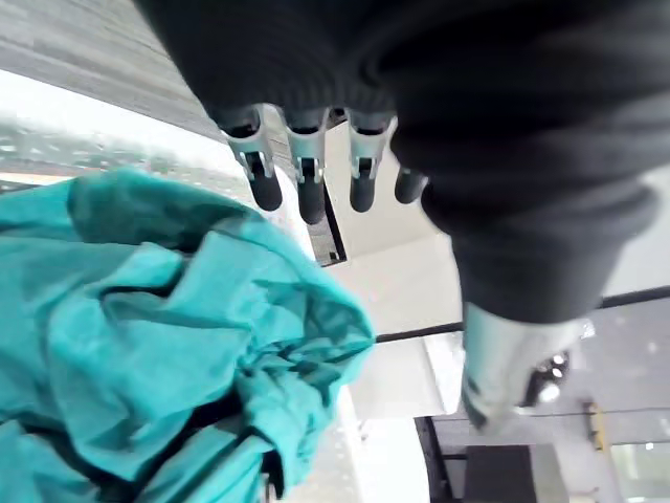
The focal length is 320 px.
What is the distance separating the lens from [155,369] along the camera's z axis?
132 mm

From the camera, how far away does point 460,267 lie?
0.291ft

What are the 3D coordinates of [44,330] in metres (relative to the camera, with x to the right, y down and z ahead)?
(-0.114, 0.027, 0.121)

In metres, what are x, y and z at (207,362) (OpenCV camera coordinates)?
(-0.061, 0.046, 0.143)

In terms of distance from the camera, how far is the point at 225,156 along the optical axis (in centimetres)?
23.6

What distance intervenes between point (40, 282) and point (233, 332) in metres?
0.076

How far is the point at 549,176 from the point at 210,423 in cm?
16.9

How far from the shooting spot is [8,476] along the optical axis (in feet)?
0.381

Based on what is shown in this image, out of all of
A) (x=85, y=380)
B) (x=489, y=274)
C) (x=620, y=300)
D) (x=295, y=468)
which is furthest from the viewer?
(x=620, y=300)

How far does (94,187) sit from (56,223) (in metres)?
0.023

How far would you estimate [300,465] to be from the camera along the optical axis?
0.574ft

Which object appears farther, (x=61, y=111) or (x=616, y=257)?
(x=61, y=111)

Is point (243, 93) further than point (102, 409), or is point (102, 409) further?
point (102, 409)

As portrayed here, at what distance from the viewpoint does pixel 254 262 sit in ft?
0.503

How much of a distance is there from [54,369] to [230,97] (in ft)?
0.404

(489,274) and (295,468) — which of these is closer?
(489,274)

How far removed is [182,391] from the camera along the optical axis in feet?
0.451

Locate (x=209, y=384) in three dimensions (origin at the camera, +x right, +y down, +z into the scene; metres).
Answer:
(-0.060, 0.056, 0.144)

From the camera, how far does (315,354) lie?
0.191 meters

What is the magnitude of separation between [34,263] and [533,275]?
174mm

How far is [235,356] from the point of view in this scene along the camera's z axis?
151mm

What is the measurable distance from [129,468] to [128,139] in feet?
0.526

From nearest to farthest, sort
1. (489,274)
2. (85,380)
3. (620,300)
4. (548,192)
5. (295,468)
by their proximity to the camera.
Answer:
(548,192)
(489,274)
(85,380)
(295,468)
(620,300)
